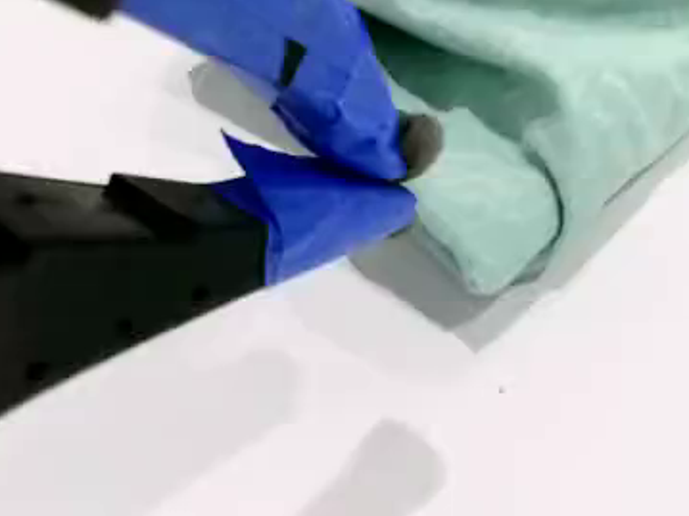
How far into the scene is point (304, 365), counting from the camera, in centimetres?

It's about 14.5 centimetres away.

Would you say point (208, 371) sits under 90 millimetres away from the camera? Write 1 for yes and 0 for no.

0

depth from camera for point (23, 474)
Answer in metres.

Roughly 0.146 metres from the viewpoint.

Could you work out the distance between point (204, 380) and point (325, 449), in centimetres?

Around 2.8 centimetres, point to point.

